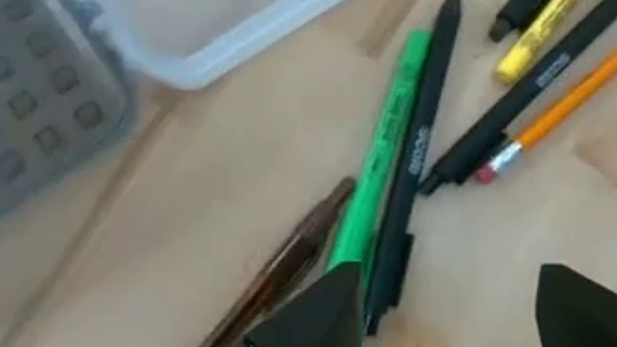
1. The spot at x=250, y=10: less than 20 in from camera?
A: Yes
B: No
A
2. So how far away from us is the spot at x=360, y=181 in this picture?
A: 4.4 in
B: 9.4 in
B
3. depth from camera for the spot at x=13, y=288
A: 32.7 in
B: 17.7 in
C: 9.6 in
C
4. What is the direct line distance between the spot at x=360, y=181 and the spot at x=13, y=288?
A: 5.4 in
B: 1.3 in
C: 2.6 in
A
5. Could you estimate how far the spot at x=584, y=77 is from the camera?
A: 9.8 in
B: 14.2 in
A
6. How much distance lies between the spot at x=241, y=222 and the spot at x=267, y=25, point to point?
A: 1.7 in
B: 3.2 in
B
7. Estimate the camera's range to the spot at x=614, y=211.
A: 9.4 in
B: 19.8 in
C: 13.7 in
A
